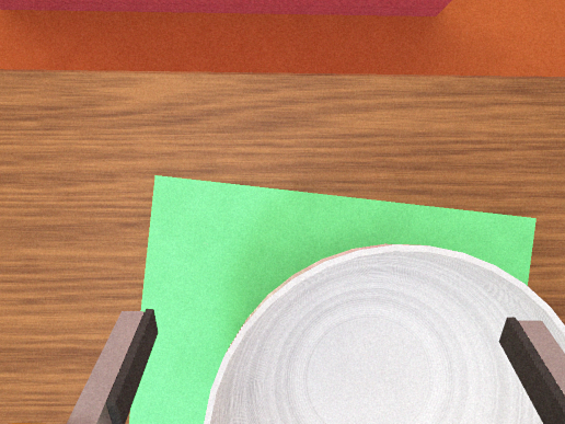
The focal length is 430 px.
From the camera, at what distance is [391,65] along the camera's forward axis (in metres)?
0.967

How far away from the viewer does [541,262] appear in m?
0.298

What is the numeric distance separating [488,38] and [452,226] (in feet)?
2.844

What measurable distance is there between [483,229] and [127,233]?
0.238 m

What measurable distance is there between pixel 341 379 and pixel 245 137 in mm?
173

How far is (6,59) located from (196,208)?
36.11 inches

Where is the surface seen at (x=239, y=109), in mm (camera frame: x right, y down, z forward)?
(-29, -69, 282)

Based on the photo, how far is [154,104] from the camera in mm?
280

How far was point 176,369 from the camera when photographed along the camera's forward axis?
290mm

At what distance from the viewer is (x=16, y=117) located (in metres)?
0.277

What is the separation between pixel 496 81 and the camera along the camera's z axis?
0.289 meters

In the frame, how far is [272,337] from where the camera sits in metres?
0.268

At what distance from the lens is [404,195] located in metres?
0.291

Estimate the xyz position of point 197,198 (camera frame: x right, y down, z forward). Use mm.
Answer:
(-56, -9, 283)
